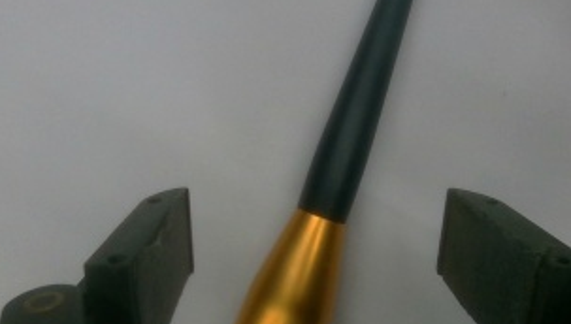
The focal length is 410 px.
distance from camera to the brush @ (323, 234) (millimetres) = 134
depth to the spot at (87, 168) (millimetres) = 155
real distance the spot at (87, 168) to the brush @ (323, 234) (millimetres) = 93
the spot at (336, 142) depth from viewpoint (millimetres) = 138
